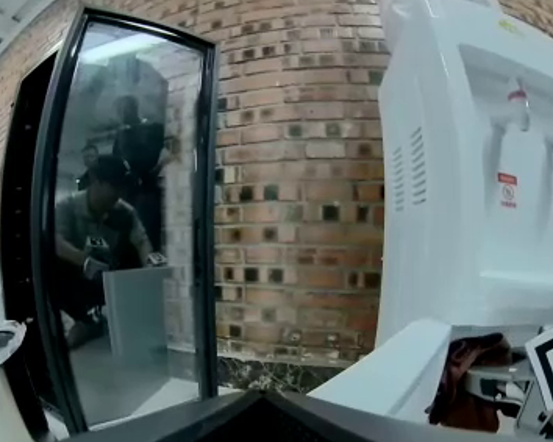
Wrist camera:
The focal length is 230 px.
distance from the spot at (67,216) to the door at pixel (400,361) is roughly 54.7 centimetres
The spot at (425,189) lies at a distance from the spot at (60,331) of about 66.3 centimetres.
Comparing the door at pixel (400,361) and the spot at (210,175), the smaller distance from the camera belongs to the door at pixel (400,361).
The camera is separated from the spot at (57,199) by 34.4 centimetres.
